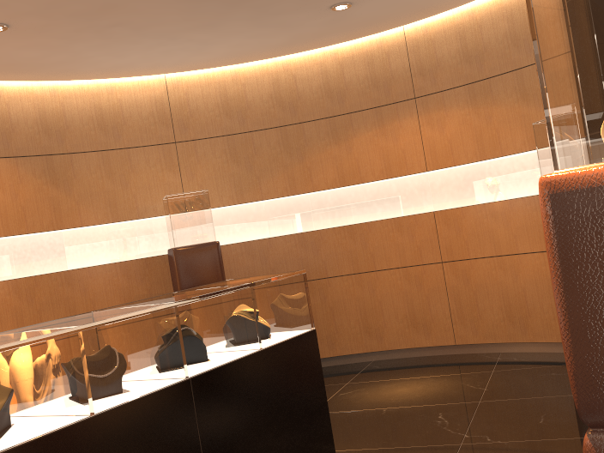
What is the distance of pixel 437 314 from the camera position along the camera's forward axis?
767cm

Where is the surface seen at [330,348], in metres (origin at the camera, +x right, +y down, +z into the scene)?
(0.30, 1.29, 8.05)

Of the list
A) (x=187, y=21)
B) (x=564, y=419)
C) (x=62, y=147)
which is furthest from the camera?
(x=62, y=147)

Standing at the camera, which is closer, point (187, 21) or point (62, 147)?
point (187, 21)

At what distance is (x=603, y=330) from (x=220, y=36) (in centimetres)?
589

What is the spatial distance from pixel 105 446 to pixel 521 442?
2.61m

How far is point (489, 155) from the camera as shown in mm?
7193

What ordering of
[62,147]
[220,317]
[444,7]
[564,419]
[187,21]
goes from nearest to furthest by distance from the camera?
[220,317] < [564,419] < [187,21] < [444,7] < [62,147]

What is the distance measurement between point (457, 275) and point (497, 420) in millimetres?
2536

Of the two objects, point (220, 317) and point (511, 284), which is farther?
point (511, 284)

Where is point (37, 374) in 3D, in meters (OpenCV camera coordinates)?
(-1.02, 0.57, 2.93)

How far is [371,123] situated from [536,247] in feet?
6.87

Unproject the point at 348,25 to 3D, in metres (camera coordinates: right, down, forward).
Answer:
(0.44, -1.90, 7.16)

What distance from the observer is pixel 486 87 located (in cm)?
714

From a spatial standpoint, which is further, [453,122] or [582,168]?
[453,122]

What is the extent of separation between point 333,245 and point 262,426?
159 inches

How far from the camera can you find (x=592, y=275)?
140 centimetres

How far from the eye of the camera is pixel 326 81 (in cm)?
798

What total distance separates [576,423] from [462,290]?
278 centimetres

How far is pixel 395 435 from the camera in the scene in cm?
517

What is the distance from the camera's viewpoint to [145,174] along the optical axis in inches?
311

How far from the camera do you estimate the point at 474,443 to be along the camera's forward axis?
4.72 metres

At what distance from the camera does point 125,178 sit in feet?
25.6
